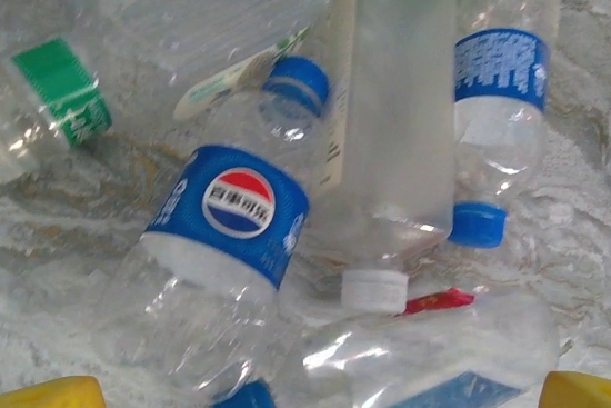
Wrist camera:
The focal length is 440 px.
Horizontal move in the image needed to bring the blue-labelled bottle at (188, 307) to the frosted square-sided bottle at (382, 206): right.
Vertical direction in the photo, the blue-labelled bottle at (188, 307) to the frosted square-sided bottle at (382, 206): up.
